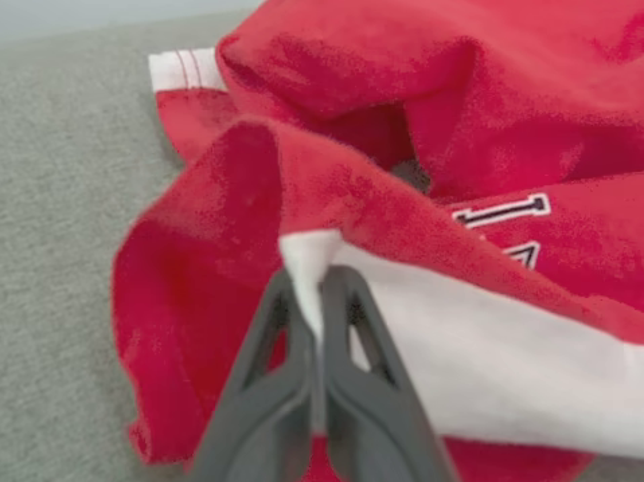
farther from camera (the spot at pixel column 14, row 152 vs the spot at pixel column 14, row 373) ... spot at pixel column 14, row 152
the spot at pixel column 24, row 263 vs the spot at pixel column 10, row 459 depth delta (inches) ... 1.4
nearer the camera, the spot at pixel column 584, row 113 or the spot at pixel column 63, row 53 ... spot at pixel column 584, row 113
